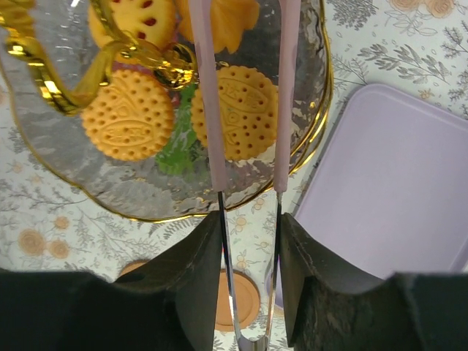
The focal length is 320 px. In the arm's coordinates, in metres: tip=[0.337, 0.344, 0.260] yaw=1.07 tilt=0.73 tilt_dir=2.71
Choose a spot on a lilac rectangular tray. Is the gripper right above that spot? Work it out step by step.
Lilac rectangular tray: pixel (418, 172)
Going straight down, the gripper lands at: (266, 165)
Offset right in the picture ≈ 0.187 m
Offset up in the picture ≈ -0.010 m
Picture right, in the arm's axes = (cos(yaw), sin(yaw)) = (cos(1.07), sin(1.07)) = (0.480, 0.877)
Picture up, in the arm's axes = (-sin(yaw), cos(yaw)) = (-0.877, 0.480)
Move = offset right × picture right + offset up × picture up = 0.187 × (0.480, 0.877) + (-0.010) × (-0.877, 0.480) = (0.099, 0.159) m
New position = tip + move = (0.337, 0.344) + (0.099, 0.159) = (0.436, 0.503) m
Distance to move = √(0.099² + 0.159²) = 0.187 m
Lined up (within 0.02 m)? 0.187 ≥ 0.02, so no
